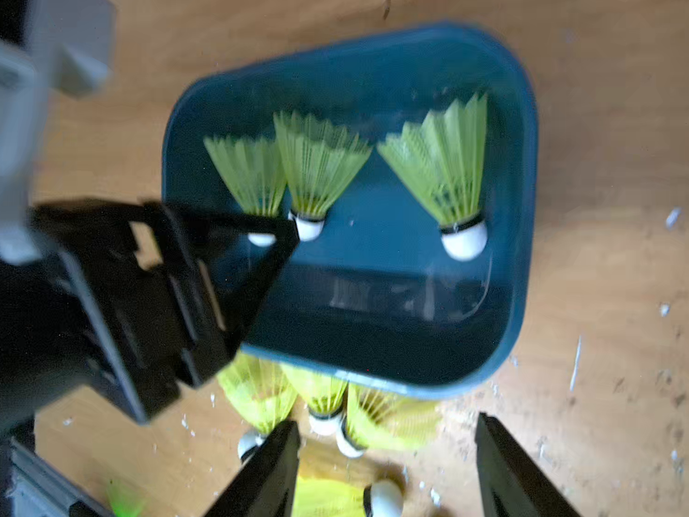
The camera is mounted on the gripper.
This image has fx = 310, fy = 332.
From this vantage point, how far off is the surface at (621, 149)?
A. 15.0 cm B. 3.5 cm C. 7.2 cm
A
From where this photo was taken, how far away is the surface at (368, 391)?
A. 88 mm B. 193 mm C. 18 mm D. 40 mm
B
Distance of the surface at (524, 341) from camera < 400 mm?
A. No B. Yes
B
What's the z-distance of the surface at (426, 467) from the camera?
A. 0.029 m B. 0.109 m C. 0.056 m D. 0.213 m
D
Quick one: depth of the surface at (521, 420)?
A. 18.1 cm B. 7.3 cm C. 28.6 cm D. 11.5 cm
A
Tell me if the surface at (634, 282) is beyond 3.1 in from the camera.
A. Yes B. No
A
